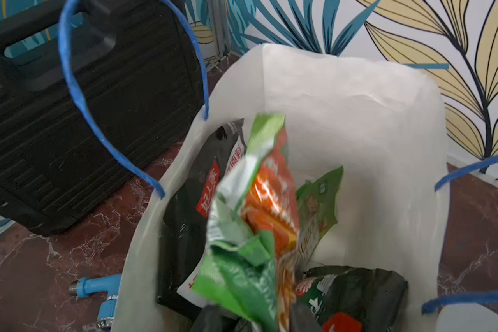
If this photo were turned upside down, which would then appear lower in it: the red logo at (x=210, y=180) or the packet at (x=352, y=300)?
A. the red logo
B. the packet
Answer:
A
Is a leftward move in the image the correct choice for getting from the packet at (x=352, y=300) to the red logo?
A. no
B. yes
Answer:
B
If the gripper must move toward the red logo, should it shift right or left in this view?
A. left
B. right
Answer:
A
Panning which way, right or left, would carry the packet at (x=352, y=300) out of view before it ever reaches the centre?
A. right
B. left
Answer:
B
